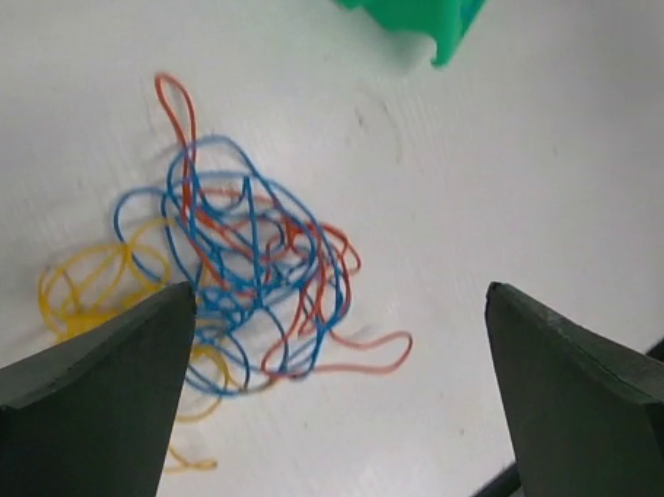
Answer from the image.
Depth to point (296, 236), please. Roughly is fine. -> approximately 28 cm
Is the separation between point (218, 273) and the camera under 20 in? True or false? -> true
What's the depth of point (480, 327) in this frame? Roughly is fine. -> approximately 34 cm
